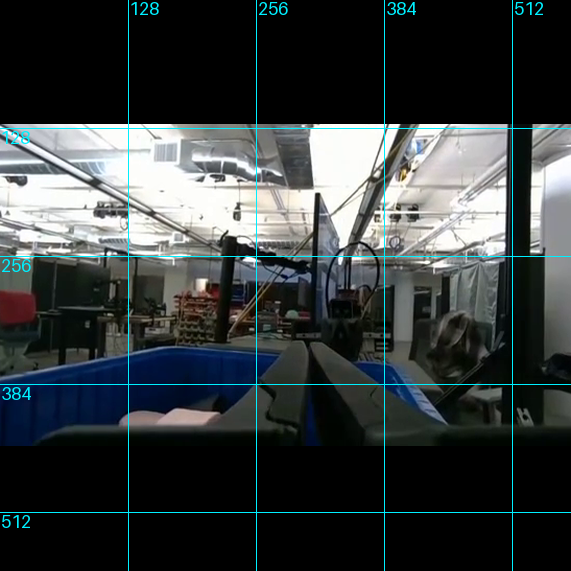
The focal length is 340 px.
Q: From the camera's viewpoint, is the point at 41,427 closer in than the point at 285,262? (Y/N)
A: Y
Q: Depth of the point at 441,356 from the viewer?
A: Roughly 2.132 m
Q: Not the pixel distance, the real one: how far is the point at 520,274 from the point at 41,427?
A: Roughly 0.811 m
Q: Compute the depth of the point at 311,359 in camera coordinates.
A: Roughly 0.092 m
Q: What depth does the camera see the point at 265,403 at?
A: Roughly 0.064 m
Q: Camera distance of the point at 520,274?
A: Roughly 0.666 m
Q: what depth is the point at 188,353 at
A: Roughly 0.647 m
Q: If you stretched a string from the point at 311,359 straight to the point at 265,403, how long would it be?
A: Roughly 0.030 m
